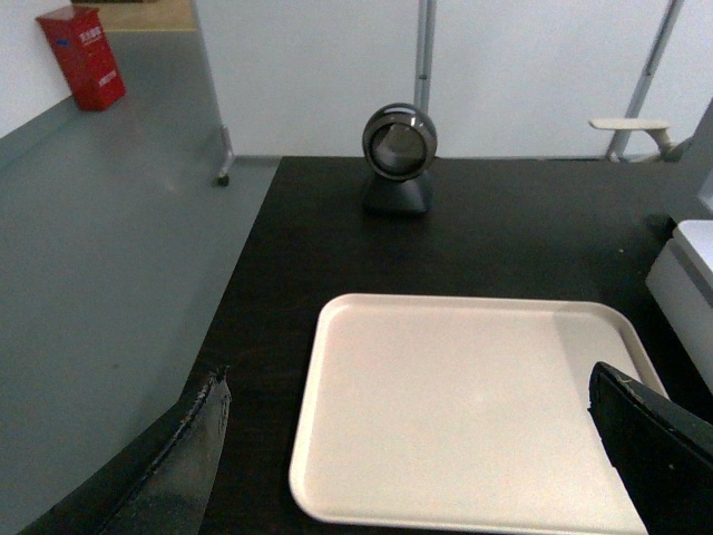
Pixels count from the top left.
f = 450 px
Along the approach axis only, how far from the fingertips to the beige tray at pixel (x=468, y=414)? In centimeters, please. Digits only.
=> 19.1
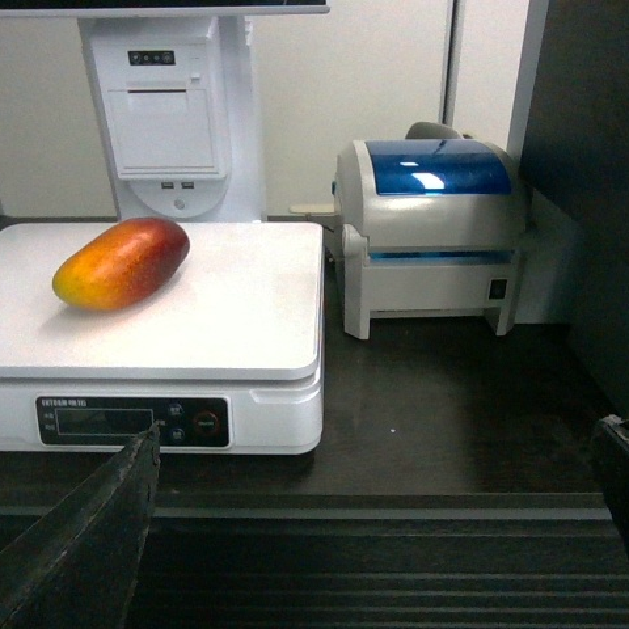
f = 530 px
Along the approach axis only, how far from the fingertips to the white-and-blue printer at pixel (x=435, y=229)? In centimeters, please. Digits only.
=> 38.8
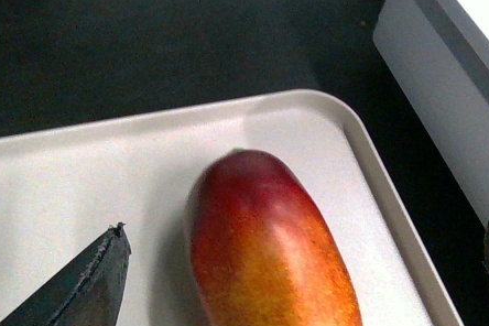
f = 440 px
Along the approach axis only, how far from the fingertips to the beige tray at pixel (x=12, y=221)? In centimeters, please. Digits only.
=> 9.3
